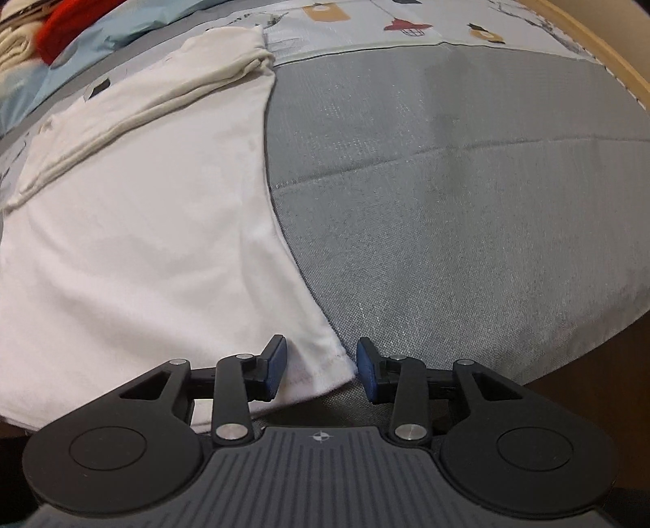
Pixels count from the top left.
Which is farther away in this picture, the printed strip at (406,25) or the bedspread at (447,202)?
printed strip

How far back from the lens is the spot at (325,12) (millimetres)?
369

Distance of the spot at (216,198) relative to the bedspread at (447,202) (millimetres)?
171

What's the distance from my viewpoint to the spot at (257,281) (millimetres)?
185

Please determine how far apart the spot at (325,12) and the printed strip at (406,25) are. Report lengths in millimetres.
145

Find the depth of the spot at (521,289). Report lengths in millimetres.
166

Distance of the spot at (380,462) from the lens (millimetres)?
49

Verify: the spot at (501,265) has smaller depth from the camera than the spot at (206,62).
Yes

